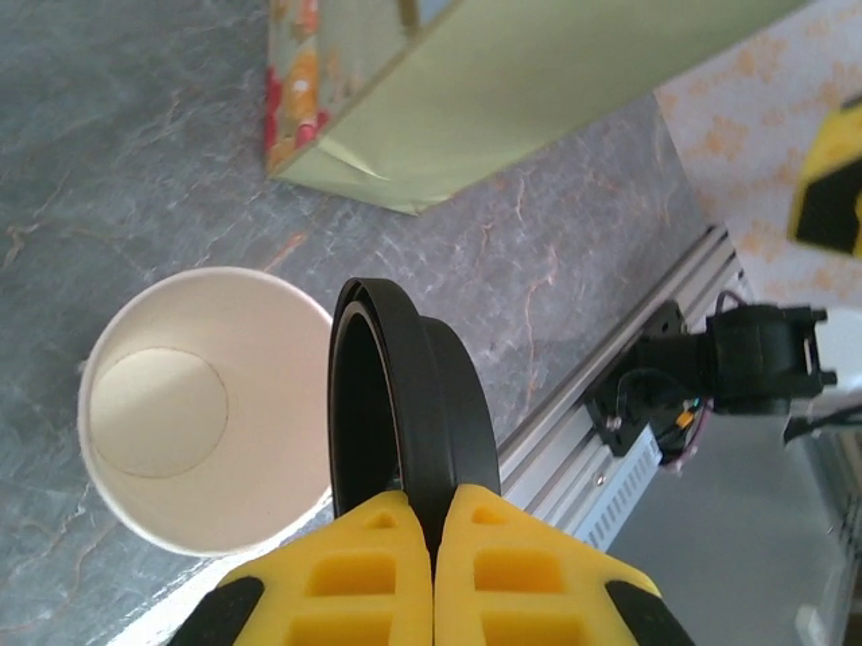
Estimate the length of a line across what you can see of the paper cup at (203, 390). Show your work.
Physical span ≈ 8.5 cm
Endpoints: (201, 555), (206, 268)
Apparent span = √((206 − 201)² + (555 − 268)²) = 287 px
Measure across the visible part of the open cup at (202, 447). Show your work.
Physical span ≈ 8.5 cm
Endpoints: (201, 555), (206, 270)
Apparent span = √((206 − 201)² + (555 − 270)²) = 285 px
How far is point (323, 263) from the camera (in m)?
0.318
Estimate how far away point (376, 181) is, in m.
0.310
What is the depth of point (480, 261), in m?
0.402
